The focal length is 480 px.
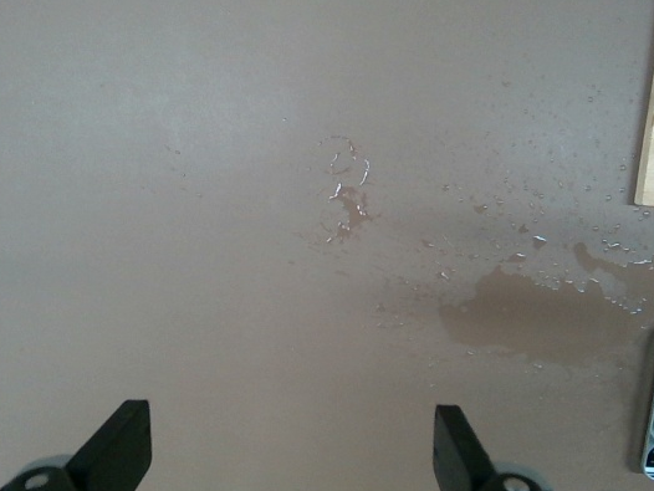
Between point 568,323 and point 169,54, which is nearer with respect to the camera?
point 169,54

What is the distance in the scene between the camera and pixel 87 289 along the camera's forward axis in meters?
0.603

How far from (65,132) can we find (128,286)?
20.0 cm

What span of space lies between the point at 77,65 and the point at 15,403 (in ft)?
1.461

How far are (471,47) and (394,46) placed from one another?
0.087 metres

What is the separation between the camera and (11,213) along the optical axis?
0.588 m

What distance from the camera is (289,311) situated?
604 mm

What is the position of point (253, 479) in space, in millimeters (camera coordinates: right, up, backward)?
(-100, -316, -645)

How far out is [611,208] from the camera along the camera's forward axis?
1.885ft

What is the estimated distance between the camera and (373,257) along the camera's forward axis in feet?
1.938

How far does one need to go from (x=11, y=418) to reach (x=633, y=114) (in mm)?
870

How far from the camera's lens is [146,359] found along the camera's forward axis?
61.9cm

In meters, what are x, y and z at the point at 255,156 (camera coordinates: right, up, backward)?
(-0.085, 0.106, -0.572)

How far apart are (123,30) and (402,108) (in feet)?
1.091

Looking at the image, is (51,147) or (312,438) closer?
(51,147)

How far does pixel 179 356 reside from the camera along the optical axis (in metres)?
0.617

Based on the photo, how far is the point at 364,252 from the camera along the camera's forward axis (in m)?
0.590

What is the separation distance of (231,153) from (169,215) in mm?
108

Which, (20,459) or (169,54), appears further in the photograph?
(20,459)

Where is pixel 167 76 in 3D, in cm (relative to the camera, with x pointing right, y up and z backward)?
(-18.5, 19.6, -55.7)

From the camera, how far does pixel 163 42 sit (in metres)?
0.551
